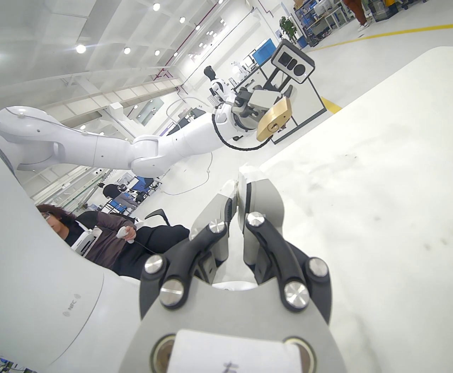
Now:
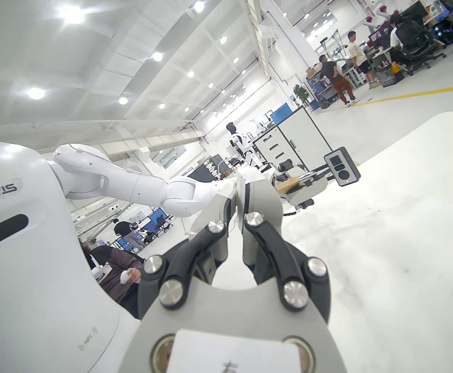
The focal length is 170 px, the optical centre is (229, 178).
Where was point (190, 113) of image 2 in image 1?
[162, 57]
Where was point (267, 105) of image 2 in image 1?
[250, 44]
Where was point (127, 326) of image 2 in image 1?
[113, 285]
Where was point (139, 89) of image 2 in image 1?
[97, 32]
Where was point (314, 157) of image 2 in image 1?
[300, 102]
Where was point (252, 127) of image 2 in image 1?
[235, 72]
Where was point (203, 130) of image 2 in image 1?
[180, 77]
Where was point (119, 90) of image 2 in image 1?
[74, 36]
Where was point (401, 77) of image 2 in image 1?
[395, 10]
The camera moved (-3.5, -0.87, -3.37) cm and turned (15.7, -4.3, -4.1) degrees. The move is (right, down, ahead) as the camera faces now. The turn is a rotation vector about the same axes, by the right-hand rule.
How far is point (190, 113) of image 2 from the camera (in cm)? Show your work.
Same point in image 1: (162, 57)
Lens distortion: too large to triangulate
Depth by eye: about 577.1 cm
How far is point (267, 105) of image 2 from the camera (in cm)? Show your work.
Same point in image 1: (250, 44)
Lens distortion: too large to triangulate
Depth by eye: about 538.6 cm
